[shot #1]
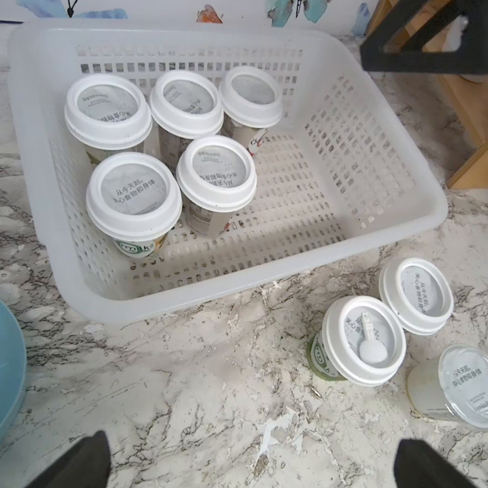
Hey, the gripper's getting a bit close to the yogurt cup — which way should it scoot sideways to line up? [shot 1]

left

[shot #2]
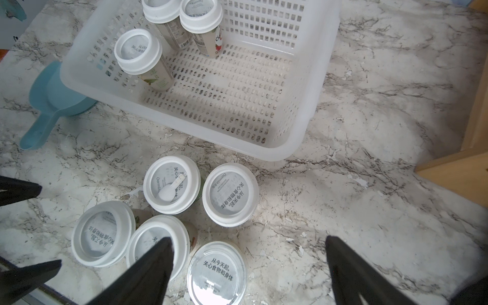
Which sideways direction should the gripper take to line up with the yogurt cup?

left

